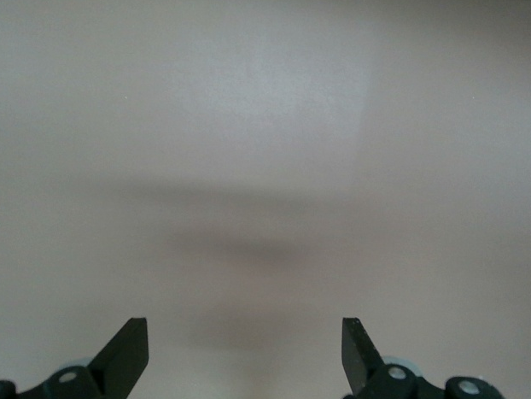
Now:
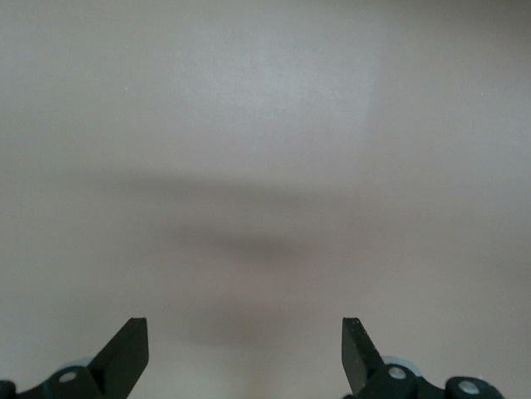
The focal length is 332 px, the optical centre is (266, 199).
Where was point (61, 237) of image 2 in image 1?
[65, 243]
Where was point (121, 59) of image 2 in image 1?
[121, 69]
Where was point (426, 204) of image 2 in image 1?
[421, 206]
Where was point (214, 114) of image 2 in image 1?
[212, 121]
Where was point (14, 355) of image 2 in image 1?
[19, 360]
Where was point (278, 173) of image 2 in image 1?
[275, 177]
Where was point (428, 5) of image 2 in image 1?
[418, 12]
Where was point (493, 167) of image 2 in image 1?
[487, 168]
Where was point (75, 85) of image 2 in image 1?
[77, 96]
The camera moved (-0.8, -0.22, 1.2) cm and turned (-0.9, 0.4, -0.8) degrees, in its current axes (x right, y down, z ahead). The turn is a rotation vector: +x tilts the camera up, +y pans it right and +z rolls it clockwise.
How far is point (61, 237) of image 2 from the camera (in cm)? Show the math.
In image 1: (65, 243)
Lens distortion: small
With the camera's turn undone = (65, 243) rotated by (0.9, -0.4, 0.8) degrees = (62, 235)
Parallax in y = 235 - 237 = -2 px, too small to triangulate
Depth by eye ~ 54.6 cm
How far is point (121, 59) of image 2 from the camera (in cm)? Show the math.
In image 1: (121, 69)
Lens distortion: small
With the camera's turn undone = (121, 69) rotated by (0.9, -0.4, 0.8) degrees = (119, 60)
Parallax in x = 119 - 121 = -2 px, too small to triangulate
Depth by eye ~ 49.2 cm
